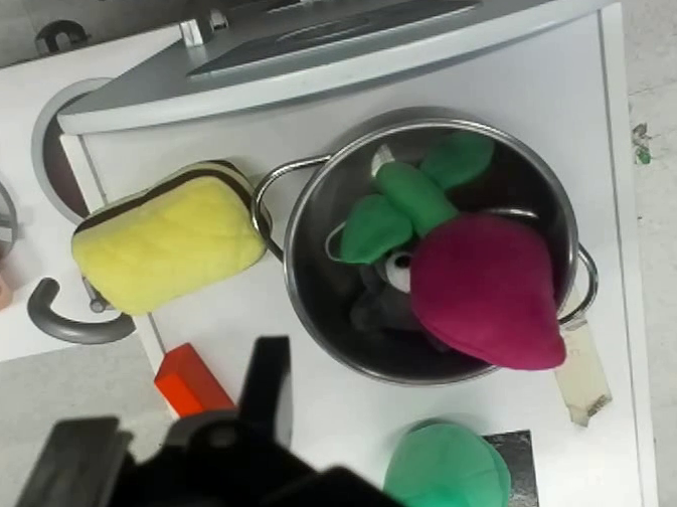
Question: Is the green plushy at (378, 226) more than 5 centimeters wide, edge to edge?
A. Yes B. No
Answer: B. No

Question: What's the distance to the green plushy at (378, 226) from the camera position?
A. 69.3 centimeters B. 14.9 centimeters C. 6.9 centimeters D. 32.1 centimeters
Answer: D. 32.1 centimeters

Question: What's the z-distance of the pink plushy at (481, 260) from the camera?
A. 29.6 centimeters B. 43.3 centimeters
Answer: A. 29.6 centimeters

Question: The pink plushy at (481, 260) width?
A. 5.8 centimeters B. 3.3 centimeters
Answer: A. 5.8 centimeters

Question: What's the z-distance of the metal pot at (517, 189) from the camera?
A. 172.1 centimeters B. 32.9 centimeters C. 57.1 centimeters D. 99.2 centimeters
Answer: B. 32.9 centimeters

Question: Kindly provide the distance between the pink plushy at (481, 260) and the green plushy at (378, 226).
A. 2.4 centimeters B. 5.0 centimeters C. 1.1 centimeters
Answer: B. 5.0 centimeters

